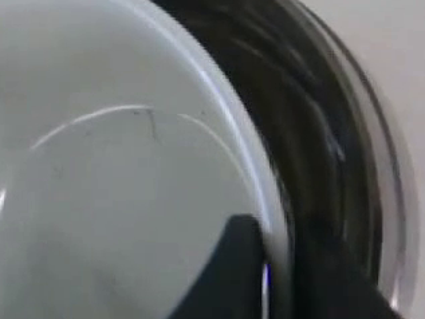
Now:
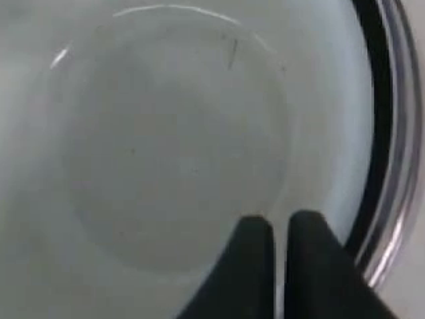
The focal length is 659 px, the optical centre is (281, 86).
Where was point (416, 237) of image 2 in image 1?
[421, 312]
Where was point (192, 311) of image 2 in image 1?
on the gripper
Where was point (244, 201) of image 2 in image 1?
hidden
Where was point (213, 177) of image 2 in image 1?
hidden
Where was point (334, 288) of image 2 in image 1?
on the gripper
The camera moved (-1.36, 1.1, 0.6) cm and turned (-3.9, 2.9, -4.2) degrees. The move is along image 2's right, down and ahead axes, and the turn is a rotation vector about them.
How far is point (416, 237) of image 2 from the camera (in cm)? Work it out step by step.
Match in image 1: (421, 312)
Lens distortion: small
With the camera's turn undone = (421, 312) rotated by (3.9, -2.9, 4.2) degrees = (369, 269)
Parallax in x = 369 - 416 = -47 px
Pixels from centre = 369 - 281 = 88 px
Depth = (focal length * move right - pixels from centre * move ahead) / parallax = (659 * (-1.36) - 88 * 0.6) / (-47) = (-896.24 - 52.8) / (-47) = -949.04 / (-47) = 20.2 cm
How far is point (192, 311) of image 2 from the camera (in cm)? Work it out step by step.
Match in image 1: it moves with the camera, so can't triangulate
Depth: about 8.5 cm
